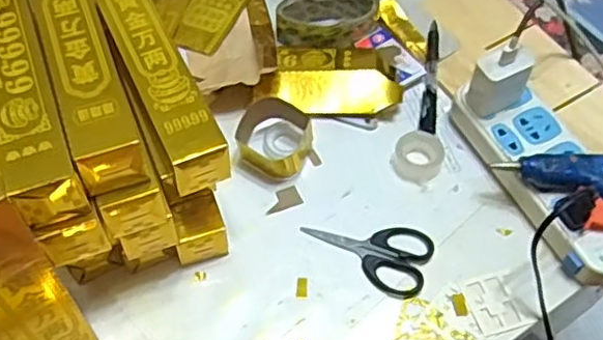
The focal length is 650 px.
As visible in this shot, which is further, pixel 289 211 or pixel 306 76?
pixel 306 76

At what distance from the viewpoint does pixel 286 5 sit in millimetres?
684

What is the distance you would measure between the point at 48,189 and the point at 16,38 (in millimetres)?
125

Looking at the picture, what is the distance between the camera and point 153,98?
47.8 cm

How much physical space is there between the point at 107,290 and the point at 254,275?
123mm

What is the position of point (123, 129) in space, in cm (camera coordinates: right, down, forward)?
(-11.4, -2.6, 41.4)

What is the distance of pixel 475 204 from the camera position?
57.8cm

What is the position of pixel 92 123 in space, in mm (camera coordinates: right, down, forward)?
(-134, -29, 414)

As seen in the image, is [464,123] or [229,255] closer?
[229,255]

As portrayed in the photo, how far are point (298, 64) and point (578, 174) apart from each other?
0.889 ft

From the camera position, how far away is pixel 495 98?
1.939ft

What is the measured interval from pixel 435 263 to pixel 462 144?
0.13 metres

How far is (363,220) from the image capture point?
1.853 feet

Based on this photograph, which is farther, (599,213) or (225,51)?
(225,51)

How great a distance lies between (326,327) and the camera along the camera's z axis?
20.26 inches

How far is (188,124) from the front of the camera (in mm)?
466

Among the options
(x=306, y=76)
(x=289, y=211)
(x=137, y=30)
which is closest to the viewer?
(x=137, y=30)

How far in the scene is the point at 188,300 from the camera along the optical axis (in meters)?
0.53

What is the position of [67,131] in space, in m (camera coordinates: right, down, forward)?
(-0.149, -0.024, 0.410)

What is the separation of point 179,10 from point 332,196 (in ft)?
0.90

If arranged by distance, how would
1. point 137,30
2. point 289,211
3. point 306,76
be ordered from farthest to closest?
point 306,76 > point 289,211 > point 137,30

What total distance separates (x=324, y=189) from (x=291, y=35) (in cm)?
18.1

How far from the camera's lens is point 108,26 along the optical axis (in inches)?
20.21
